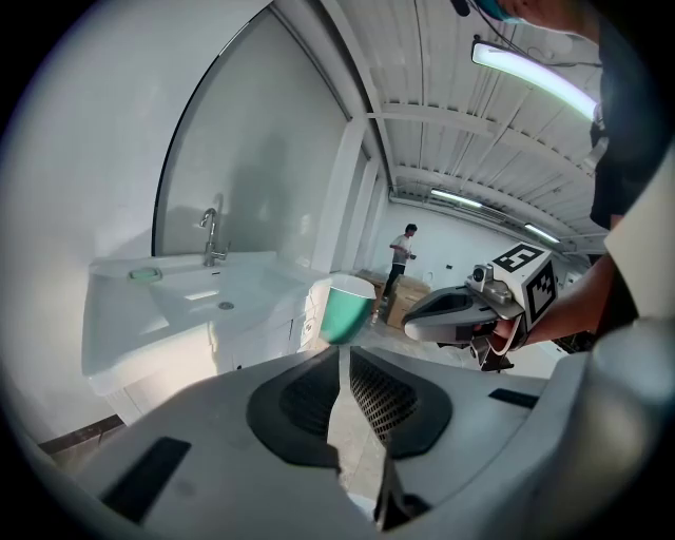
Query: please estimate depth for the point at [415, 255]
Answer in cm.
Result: 441.9 cm or so.
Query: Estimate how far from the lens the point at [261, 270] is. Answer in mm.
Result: Close to 818 mm.
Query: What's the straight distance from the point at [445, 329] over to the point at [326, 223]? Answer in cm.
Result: My estimate is 180.2 cm.
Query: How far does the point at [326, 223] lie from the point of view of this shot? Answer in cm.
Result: Roughly 181.8 cm.
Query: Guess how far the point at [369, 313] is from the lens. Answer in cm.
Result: Approximately 131.4 cm.
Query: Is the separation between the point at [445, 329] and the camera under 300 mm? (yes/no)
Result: yes
